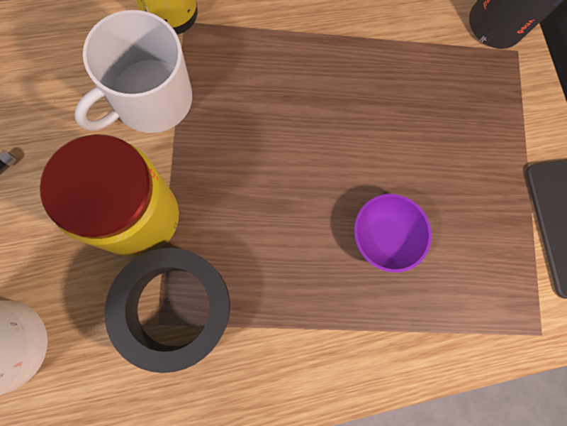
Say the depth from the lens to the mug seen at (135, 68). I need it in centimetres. The range from the camera to the mug seen at (135, 68) is 47.8 cm.
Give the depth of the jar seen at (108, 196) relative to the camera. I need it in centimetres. The jar seen at (108, 196) has a depth from the camera of 31.9 cm.
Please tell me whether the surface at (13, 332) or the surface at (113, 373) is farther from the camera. Given the surface at (13, 332) and the surface at (113, 373), the farther one from the lens is the surface at (113, 373).
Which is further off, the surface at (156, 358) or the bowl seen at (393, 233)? Ranking the surface at (156, 358) and the bowl seen at (393, 233) by depth, the farther comes out as the bowl seen at (393, 233).
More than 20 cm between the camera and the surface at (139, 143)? yes
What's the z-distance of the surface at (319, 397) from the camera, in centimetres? In camera coordinates, the surface at (319, 397) has a depth of 43.2 cm.
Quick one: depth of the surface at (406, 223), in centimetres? The surface at (406, 223) has a depth from the camera of 46.9 cm.
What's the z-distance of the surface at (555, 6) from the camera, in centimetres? The surface at (555, 6) is at a depth of 45.5 cm.
